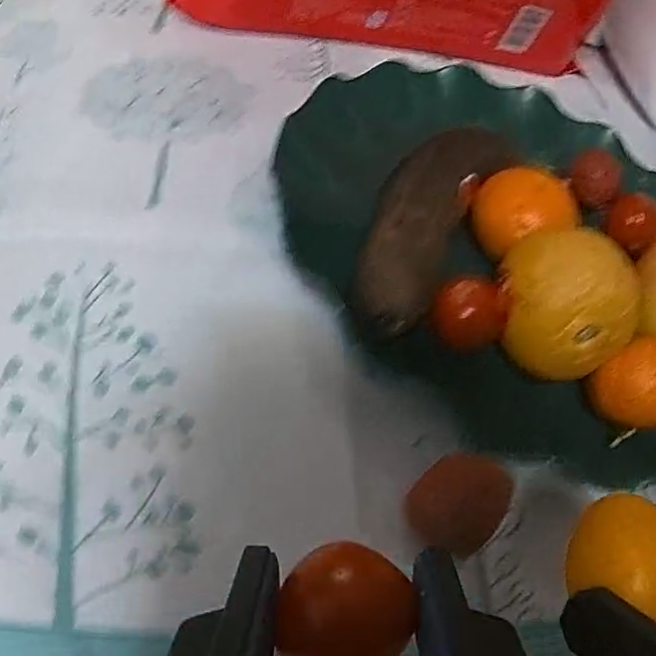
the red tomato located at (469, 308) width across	26 millimeters
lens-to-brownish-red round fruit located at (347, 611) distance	109 millimeters
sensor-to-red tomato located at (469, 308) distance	209 millimeters
